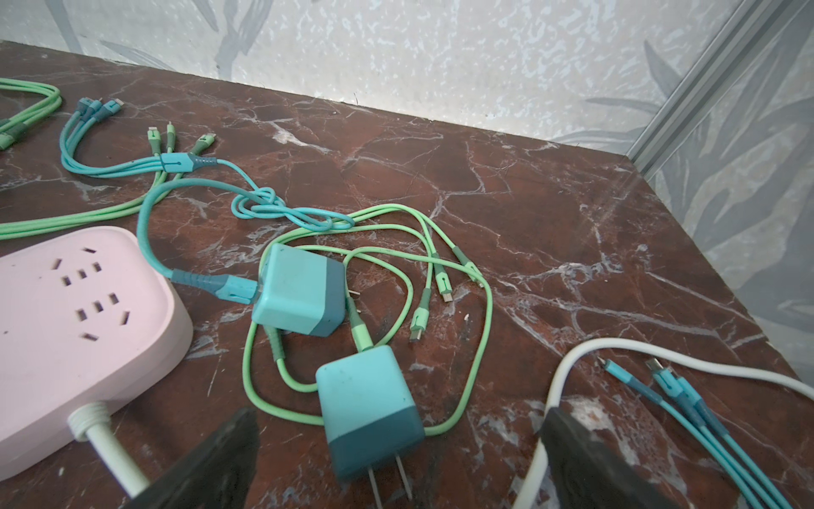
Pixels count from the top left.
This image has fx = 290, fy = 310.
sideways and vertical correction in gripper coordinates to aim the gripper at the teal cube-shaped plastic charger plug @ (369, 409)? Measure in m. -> left: 0.011 / down: 0.028
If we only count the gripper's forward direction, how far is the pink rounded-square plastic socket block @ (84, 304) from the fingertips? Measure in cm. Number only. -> 5.5
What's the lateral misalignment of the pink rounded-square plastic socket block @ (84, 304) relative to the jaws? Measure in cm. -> left: 15.1
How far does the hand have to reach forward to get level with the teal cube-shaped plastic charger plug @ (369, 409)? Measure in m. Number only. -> 0.025
